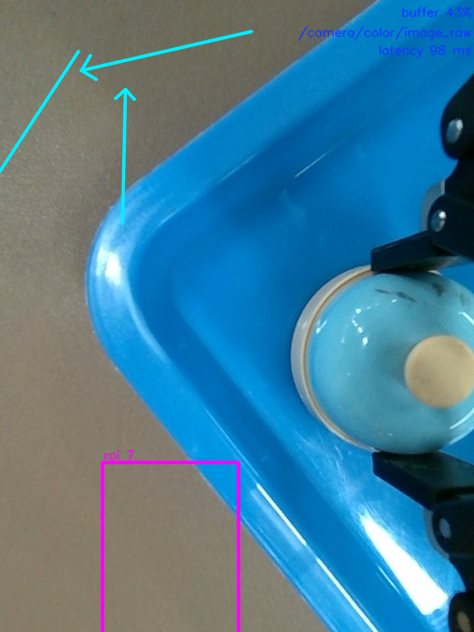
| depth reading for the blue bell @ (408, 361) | 12.9 cm. |
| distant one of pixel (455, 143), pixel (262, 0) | Pixel (262, 0). |
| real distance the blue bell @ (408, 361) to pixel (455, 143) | 5.5 cm. |
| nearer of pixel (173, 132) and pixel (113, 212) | Pixel (113, 212). |
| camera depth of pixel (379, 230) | 17.3 cm. |
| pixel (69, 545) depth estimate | 16.8 cm. |
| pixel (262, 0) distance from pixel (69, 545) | 20.7 cm. |
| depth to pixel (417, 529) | 17.9 cm. |
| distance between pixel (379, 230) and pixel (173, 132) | 8.1 cm. |
